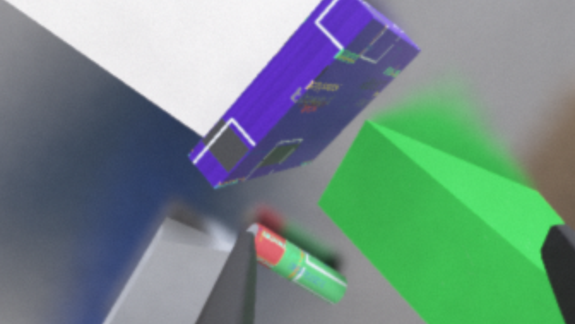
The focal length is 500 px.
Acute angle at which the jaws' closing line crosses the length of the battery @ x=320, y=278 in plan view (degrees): 41°
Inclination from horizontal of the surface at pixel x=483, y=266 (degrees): 54°
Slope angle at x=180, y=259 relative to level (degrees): 19°
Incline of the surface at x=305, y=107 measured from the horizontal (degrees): 55°
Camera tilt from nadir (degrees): 30°
